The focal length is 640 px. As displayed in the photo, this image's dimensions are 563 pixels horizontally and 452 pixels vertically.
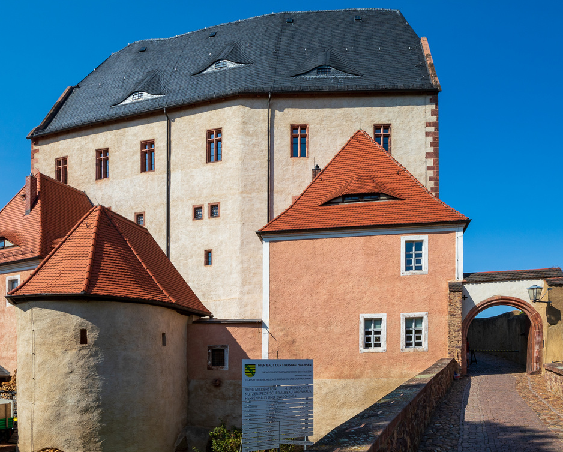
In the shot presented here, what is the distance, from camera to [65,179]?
34347 mm

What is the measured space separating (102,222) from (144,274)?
2.48m

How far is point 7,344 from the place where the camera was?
2599 centimetres

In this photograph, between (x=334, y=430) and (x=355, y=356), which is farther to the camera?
(x=355, y=356)

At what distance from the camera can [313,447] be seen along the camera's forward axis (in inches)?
246

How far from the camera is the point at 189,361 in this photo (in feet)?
76.7

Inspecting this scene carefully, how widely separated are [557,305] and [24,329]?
17166 mm

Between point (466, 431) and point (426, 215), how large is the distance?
40.1ft

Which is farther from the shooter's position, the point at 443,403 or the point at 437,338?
the point at 437,338

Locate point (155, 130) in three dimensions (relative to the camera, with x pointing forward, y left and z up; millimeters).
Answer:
(32098, 6384, 4849)

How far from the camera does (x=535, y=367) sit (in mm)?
21830

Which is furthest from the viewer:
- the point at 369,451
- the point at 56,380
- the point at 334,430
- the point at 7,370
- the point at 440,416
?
the point at 7,370

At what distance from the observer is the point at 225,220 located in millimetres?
29282

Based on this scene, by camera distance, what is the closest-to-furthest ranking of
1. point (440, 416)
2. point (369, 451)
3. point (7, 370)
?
point (369, 451) < point (440, 416) < point (7, 370)

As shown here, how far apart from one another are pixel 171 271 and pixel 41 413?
8.23 m

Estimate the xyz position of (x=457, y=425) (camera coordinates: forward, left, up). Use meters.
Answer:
(11.59, -3.07, -3.49)

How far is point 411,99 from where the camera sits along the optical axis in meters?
29.1

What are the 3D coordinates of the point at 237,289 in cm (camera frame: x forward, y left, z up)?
(2820, 195, -278)

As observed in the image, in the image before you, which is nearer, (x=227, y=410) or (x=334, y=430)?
(x=334, y=430)

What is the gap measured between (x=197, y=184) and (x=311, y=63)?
821 cm

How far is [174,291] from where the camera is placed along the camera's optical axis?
75.1 feet

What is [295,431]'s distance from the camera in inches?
356

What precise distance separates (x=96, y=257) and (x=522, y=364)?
17598 millimetres
